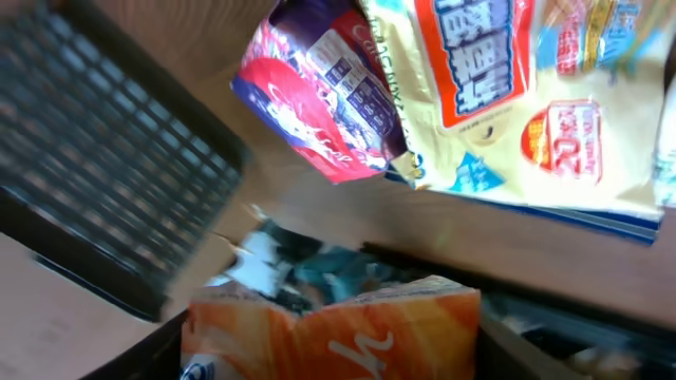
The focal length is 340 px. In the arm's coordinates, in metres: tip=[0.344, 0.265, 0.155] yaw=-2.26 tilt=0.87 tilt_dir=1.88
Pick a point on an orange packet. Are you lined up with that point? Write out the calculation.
Orange packet: pixel (338, 318)
Going straight down, the gripper lands at: (500, 43)
Offset right in the image ≈ 0.003 m
Offset up in the image ≈ 0.023 m (measured parallel to the ground, though from here the point appears below the landing spot)
Image right, in the arm's axes = (cos(yaw), sin(yaw)) = (cos(-2.26), sin(-2.26)) = (-0.636, -0.772)
Image up, in the arm's axes = (-sin(yaw), cos(yaw)) = (0.772, -0.636)
Move = offset right × image right + offset up × image up = 0.003 × (-0.636, -0.772) + 0.023 × (0.772, -0.636) = (0.016, -0.017) m
New position = tip + move = (0.344, 0.265) + (0.016, -0.017) = (0.360, 0.248) m
Length of the move = √(0.016² + (-0.017)²) = 0.023 m
Lined up (within 0.02 m)? 0.023 ≥ 0.02, so no
